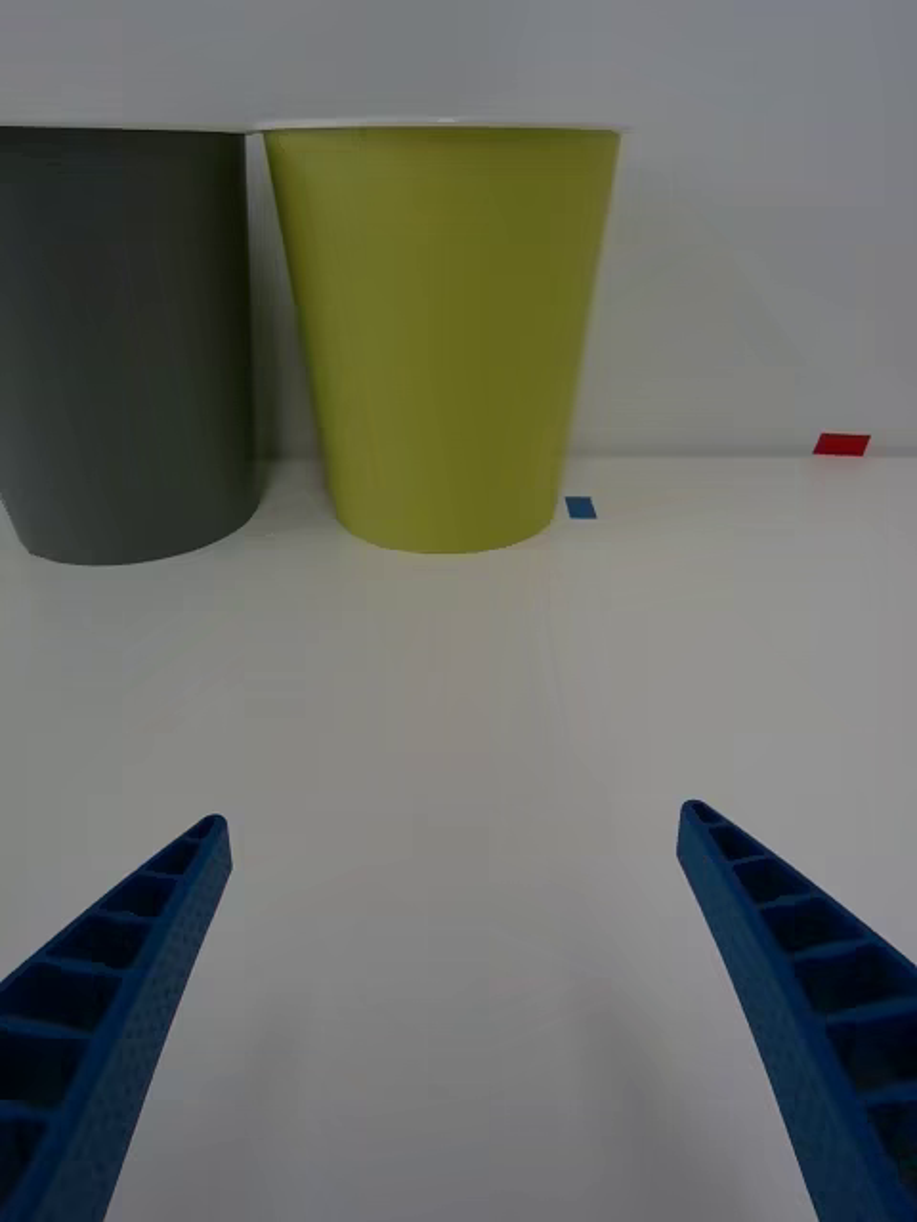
[request] The light green bin located at column 444, row 316 width (inches)? Roughly is fine. Digits only.
[reply] 6
[request] Quick one: depth of the light green bin located at column 444, row 316 (inches)? Roughly is fine. Digits only.
[reply] 15
